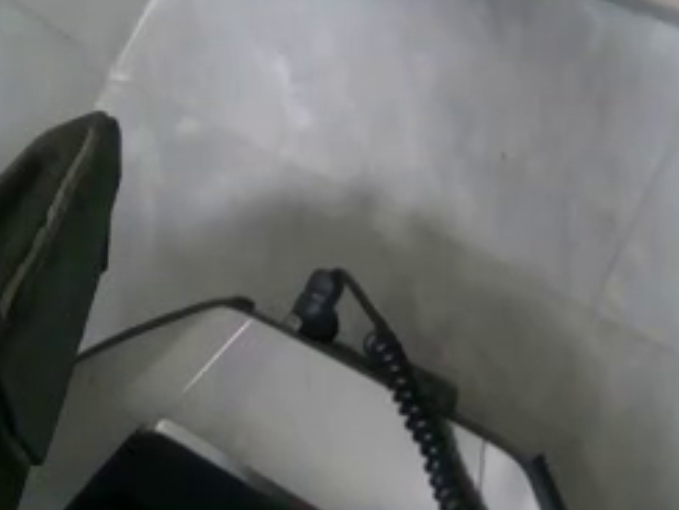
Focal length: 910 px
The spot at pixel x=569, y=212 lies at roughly 80.8 centimeters from the camera.
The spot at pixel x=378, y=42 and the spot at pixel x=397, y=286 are 23.9 centimeters apart.
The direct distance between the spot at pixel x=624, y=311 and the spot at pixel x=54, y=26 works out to 57.6 centimeters.
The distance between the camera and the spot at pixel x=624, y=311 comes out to 78.3 centimeters.
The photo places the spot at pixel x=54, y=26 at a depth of 84.3 centimeters.
